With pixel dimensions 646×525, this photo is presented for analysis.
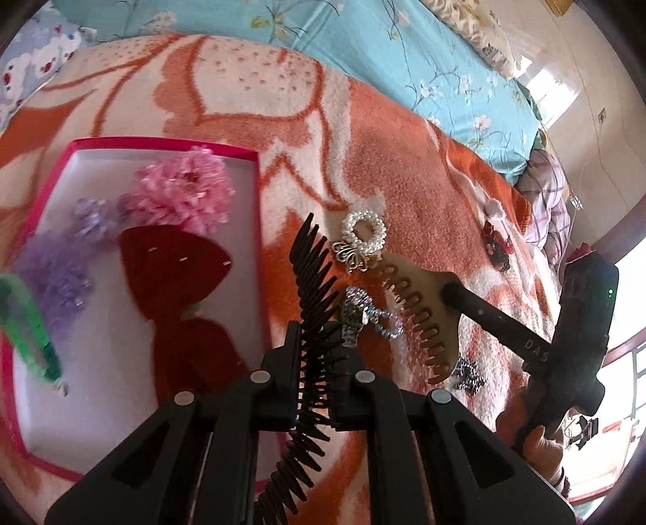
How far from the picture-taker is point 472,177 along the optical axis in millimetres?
506

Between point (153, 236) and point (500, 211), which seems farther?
point (500, 211)

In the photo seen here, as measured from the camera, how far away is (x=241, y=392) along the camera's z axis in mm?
70

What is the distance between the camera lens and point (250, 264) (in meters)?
0.198

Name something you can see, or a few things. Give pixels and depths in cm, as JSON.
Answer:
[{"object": "pink pom flower", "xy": [184, 194], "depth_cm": 16.4}, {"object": "black hair comb", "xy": [313, 283], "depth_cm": 12.1}, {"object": "beaded trinket", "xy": [363, 313], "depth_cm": 24.2}, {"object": "red bow", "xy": [178, 263], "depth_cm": 14.5}, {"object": "red-rimmed box", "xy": [255, 226], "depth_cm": 20.4}]

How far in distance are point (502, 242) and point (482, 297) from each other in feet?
0.545

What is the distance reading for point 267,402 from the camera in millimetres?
71

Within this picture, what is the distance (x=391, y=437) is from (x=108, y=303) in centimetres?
19.3

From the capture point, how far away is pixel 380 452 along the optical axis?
1.86 inches

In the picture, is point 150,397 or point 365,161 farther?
point 365,161

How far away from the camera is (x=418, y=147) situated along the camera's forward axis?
0.421 metres

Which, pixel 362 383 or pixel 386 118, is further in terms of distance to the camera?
pixel 386 118

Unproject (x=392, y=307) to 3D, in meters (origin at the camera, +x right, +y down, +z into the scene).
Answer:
(0.090, 0.047, 0.260)

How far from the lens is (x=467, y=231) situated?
0.365 metres

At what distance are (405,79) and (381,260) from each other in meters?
0.420

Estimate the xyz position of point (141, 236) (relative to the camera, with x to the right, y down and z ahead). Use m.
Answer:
(-0.114, -0.019, 0.139)

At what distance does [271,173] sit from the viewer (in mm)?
267

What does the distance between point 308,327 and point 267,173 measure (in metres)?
0.205
